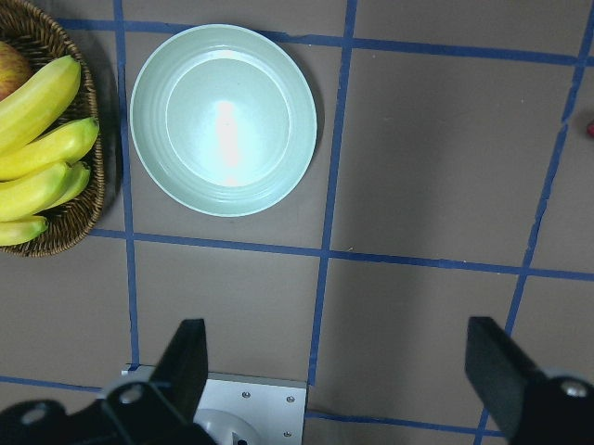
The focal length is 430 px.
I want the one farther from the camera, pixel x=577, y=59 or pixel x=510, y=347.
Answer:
pixel x=577, y=59
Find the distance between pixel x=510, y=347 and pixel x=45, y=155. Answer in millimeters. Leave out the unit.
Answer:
447
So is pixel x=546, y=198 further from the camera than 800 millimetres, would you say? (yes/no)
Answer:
No.
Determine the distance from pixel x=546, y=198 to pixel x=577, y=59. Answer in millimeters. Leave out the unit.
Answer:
145
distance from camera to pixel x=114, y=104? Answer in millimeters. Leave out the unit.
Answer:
471
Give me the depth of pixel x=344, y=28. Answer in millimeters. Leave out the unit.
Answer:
434
